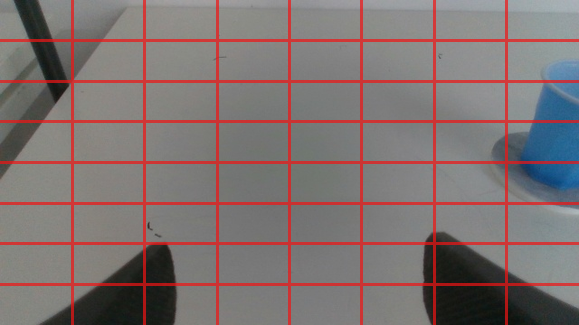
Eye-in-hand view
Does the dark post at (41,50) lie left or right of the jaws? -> left
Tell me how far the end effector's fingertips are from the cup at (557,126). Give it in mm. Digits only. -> 246
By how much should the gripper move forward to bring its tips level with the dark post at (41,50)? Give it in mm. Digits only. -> 291
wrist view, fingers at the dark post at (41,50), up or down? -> up
